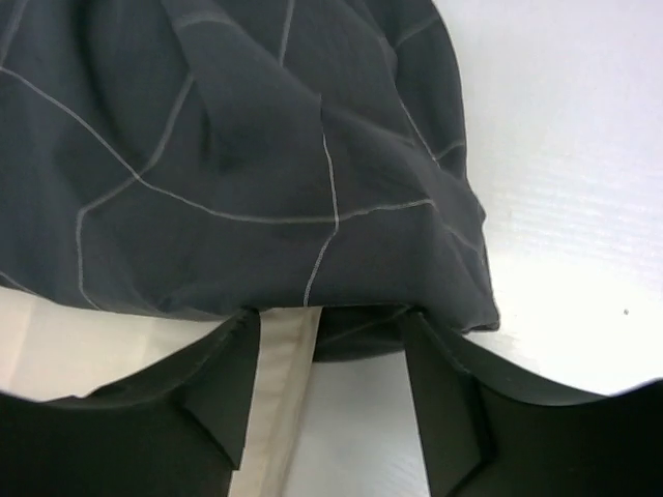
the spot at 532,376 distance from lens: 8.3 centimetres.
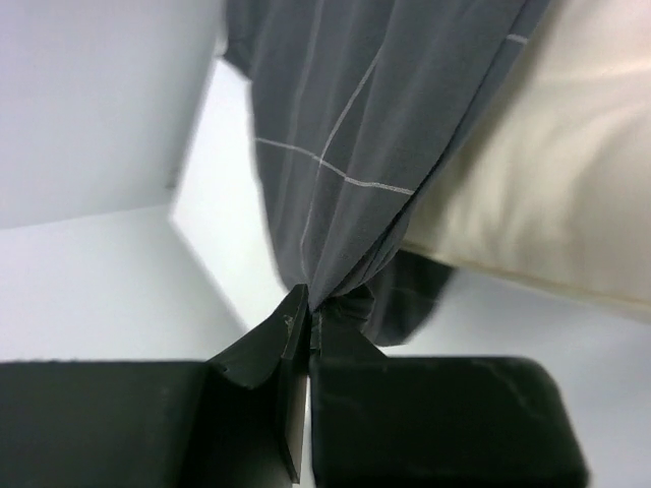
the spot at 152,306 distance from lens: 62.8 centimetres.
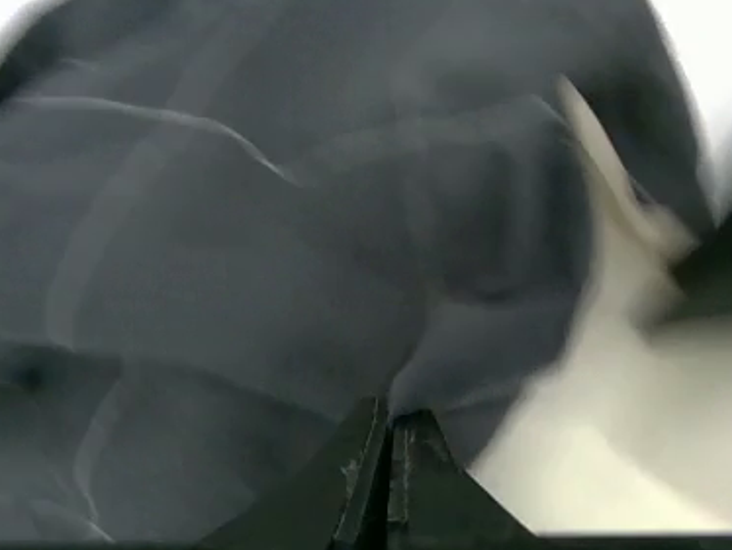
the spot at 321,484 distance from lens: 9.9 centimetres.
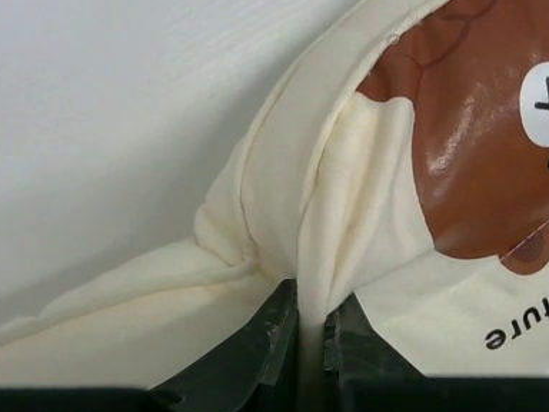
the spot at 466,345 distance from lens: 17.5 centimetres.
